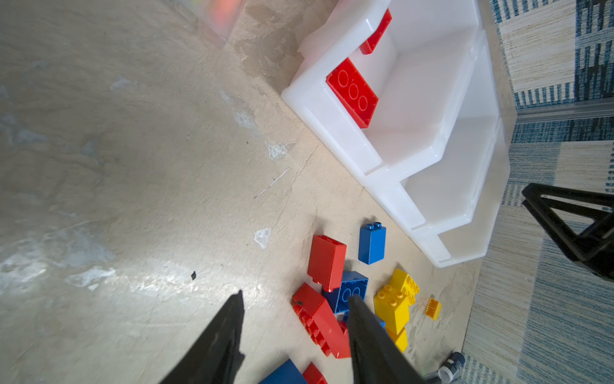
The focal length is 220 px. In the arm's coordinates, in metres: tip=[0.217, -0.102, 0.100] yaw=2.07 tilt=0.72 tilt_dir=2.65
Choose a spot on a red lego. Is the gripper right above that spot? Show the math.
Red lego: at (357, 96)
Spot straight below the gripper: (223, 247)
Gap right in the picture ≈ 0.115 m
Gap up in the picture ≈ 0.117 m
Picture right, in the arm's axes = (cos(yaw), sin(yaw)) = (cos(2.07), sin(2.07)) = (-0.479, 0.878)
Picture up, in the arm's axes = (-sin(yaw), cos(yaw)) = (-0.878, -0.479)
Move = gap right × picture right + gap up × picture up = 0.115 × (-0.479, 0.878) + 0.117 × (-0.878, -0.479) = (-0.158, 0.045) m
New position = tip + move = (0.217, -0.102) + (-0.158, 0.045) = (0.059, -0.057) m
Distance to move = √((-0.158)² + 0.045²) = 0.164 m
Lined up (within 0.02 m)? 0.164 ≥ 0.02, so no
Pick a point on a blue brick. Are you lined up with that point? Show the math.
Blue brick: at (372, 244)
Spot straight below the gripper: (223, 247)
Gap right in the picture ≈ 0.169 m
Gap up in the picture ≈ -0.029 m
Picture right, in the arm's axes = (cos(yaw), sin(yaw)) = (cos(2.07), sin(2.07)) = (-0.479, 0.878)
Picture up, in the arm's axes = (-sin(yaw), cos(yaw)) = (-0.878, -0.479)
Move = gap right × picture right + gap up × picture up = 0.169 × (-0.479, 0.878) + (-0.029) × (-0.878, -0.479) = (-0.055, 0.162) m
New position = tip + move = (0.217, -0.102) + (-0.055, 0.162) = (0.162, 0.060) m
Distance to move = √((-0.055)² + 0.162²) = 0.171 m
Lined up (within 0.02 m)? 0.171 ≥ 0.02, so no
